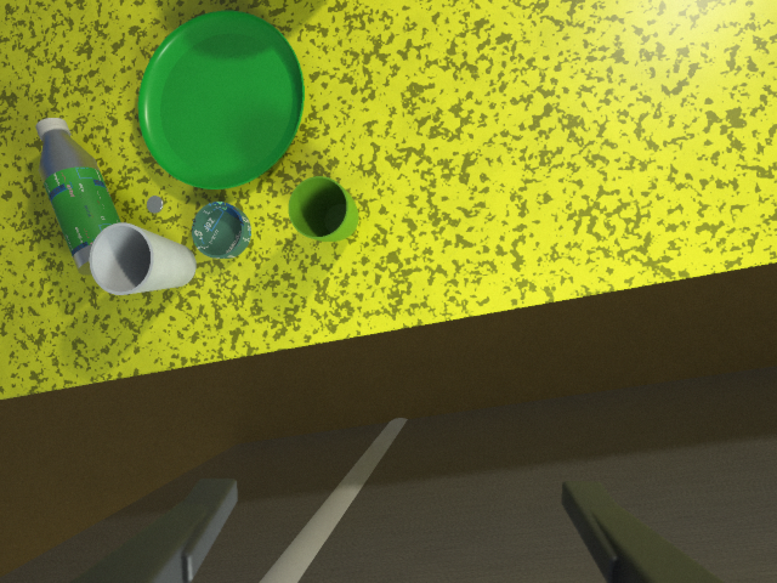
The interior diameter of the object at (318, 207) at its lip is 2.1 inches.
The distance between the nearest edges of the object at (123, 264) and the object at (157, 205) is 1.5 inches.
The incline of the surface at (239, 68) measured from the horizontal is 0°.
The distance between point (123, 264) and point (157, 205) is 3.3 inches.
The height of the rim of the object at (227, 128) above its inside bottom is 0.5 inches.
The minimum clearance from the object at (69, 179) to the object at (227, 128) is 2.4 inches.
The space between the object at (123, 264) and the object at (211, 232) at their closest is 0.5 inches.
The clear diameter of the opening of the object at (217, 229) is 2.1 inches.
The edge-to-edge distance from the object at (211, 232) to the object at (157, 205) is 2.1 inches.
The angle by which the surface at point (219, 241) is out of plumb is 90°.
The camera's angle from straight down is 11°.
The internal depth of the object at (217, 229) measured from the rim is 0.6 inches.
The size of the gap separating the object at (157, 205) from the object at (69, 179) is 1.2 inches.
